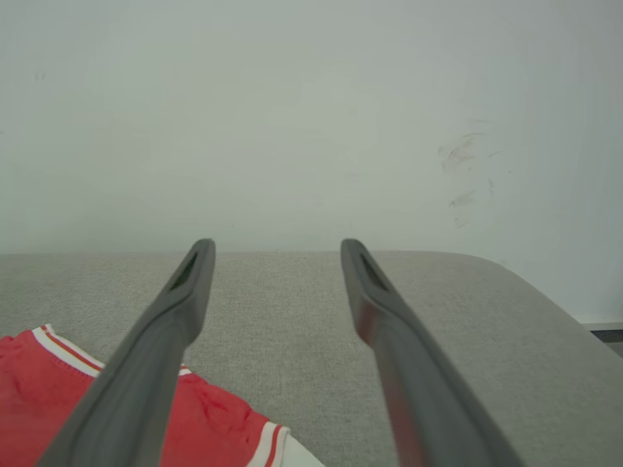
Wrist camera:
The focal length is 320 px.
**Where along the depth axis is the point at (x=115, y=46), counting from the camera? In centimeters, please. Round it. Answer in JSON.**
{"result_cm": 47}

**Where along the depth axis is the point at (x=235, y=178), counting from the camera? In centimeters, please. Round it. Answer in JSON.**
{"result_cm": 58}

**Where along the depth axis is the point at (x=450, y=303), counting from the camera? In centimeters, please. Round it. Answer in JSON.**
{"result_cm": 37}

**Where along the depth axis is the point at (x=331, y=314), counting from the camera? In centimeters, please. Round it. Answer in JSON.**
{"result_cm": 32}

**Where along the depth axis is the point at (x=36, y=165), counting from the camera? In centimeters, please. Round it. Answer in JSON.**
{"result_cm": 53}

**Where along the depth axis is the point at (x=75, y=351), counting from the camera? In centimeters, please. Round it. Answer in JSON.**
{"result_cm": 24}

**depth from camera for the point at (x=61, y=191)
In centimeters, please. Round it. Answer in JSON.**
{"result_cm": 55}

